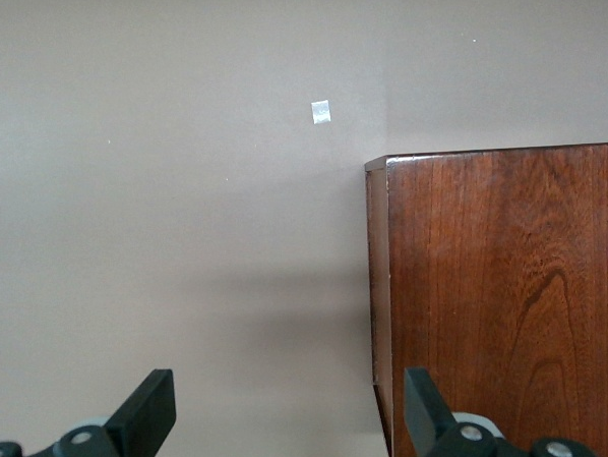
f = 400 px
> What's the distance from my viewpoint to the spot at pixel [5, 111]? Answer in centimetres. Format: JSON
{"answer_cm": 57.9}
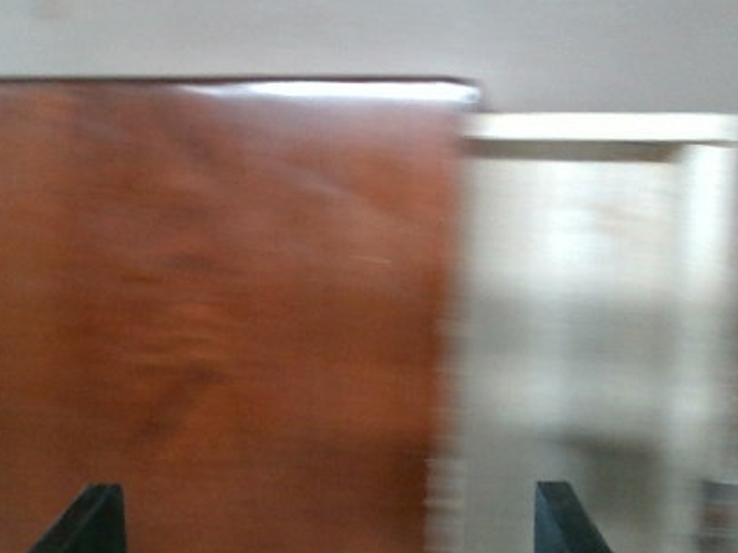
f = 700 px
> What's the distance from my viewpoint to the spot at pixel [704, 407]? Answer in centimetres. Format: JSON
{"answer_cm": 29.3}
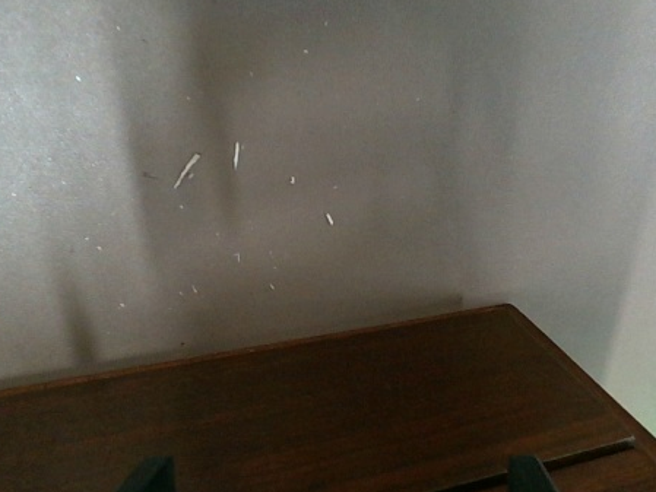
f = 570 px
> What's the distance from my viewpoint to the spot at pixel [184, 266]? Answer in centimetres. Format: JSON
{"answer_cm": 25.0}
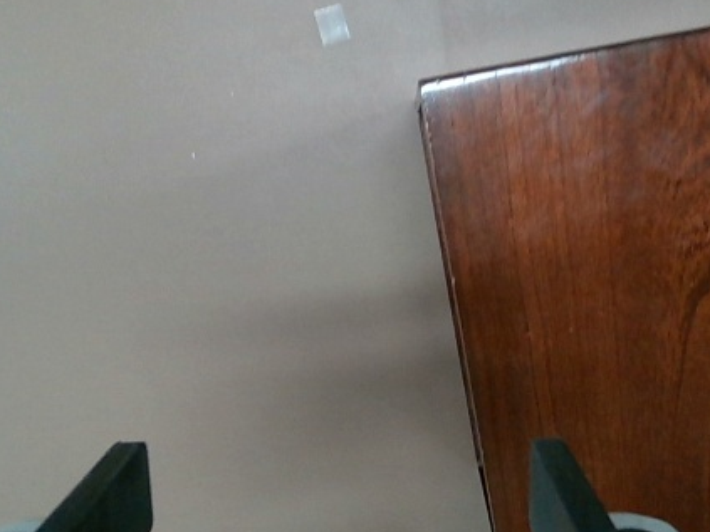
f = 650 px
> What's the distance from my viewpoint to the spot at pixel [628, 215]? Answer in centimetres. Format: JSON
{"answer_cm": 35.1}
